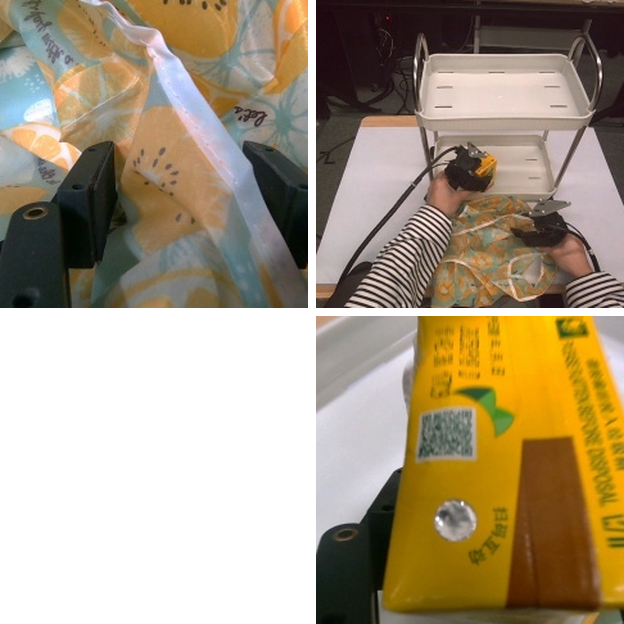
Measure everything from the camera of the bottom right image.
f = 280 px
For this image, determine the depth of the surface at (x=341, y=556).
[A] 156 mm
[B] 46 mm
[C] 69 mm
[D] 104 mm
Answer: C
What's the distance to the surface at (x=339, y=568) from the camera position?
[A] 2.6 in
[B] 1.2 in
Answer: A
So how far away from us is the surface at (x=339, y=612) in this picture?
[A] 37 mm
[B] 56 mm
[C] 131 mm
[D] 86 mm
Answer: B
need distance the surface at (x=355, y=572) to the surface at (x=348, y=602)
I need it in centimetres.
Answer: 0.8 cm.
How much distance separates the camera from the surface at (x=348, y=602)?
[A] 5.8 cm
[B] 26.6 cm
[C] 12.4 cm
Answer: A
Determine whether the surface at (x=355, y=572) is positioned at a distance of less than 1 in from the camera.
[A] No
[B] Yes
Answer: A
